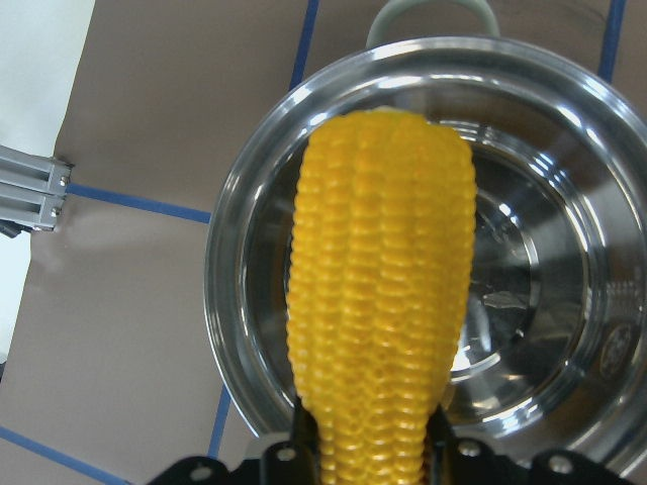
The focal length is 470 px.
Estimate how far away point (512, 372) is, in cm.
29.5
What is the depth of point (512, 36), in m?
0.359
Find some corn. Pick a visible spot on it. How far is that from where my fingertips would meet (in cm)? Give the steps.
Where the fingertips would meet: at (362, 412), depth ≈ 16.0 cm
Corn: at (382, 232), depth ≈ 11.8 cm
Forward = object depth - fingertip depth = 11.8 - 16.0 = -4.2 cm
Right of the fingertips ≈ 0.2 cm
Down from the fingertips ≈ -6.1 cm
Total distance = sqrt(forward^2 + right^2 + down^2) = sqrt((-4.2)^2 + 0.2^2 + (-6.1)^2) = 7.4 cm
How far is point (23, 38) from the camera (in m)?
0.486
